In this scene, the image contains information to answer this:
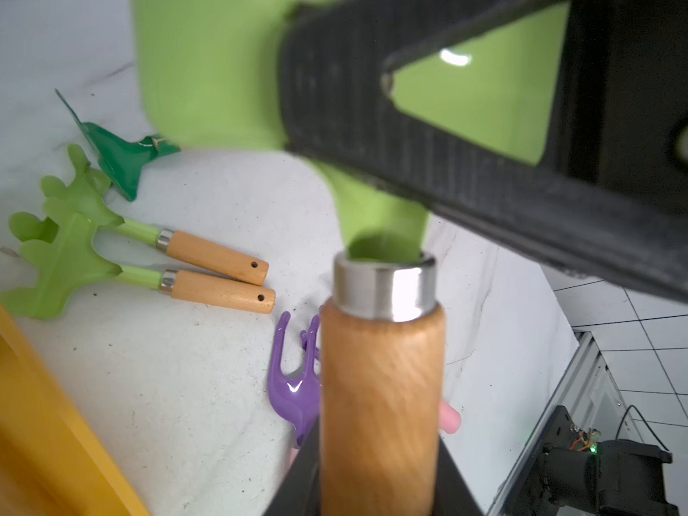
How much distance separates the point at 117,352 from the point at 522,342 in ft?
1.683

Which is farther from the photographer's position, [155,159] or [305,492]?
[155,159]

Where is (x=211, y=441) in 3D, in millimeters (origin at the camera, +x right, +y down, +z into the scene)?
(-103, 135, 235)

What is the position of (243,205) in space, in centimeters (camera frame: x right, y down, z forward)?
(-10.0, -5.0, 30.1)

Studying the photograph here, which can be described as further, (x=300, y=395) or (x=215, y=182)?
(x=215, y=182)

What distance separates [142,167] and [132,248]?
0.071 metres

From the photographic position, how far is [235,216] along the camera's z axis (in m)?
0.295

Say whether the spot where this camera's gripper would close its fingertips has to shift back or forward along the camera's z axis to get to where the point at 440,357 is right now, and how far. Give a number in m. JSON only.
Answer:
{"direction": "back", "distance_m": 0.040}

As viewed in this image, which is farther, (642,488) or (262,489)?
(642,488)

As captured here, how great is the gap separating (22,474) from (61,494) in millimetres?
24

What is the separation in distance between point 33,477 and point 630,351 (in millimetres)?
809

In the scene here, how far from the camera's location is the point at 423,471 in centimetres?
5.5

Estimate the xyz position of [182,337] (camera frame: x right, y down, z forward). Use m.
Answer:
(-0.130, 0.061, 0.246)

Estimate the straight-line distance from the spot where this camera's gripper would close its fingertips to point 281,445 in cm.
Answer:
20.0

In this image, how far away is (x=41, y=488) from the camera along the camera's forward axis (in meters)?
0.184

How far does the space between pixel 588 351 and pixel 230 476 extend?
638 mm

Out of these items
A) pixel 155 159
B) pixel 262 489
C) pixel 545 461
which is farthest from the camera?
pixel 545 461

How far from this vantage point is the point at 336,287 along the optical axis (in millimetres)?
56

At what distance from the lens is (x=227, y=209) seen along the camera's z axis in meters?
0.293

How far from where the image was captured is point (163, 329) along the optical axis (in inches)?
9.53

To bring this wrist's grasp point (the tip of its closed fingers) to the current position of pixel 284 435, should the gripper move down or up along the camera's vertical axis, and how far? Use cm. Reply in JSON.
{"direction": "down", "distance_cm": 9.6}

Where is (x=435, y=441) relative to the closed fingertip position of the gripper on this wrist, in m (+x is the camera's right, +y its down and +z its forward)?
(0.011, -0.016, -0.038)

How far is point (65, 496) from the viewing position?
0.182 m

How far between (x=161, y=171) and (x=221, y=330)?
0.146m

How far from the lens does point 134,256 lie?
247 millimetres

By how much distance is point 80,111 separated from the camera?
260mm

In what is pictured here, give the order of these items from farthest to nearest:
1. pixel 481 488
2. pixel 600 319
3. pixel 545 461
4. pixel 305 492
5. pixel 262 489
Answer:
pixel 600 319
pixel 545 461
pixel 481 488
pixel 262 489
pixel 305 492
